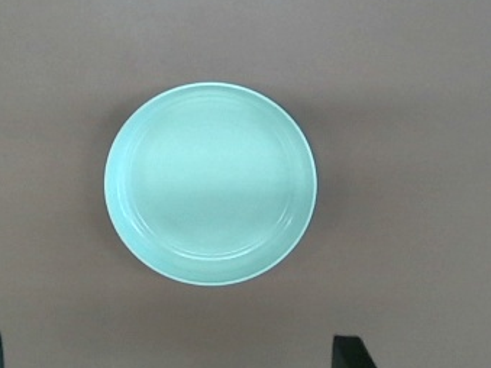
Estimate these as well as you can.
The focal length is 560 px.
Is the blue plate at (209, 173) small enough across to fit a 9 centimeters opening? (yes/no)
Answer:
No.
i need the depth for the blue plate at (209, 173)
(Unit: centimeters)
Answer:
54.6 centimeters.
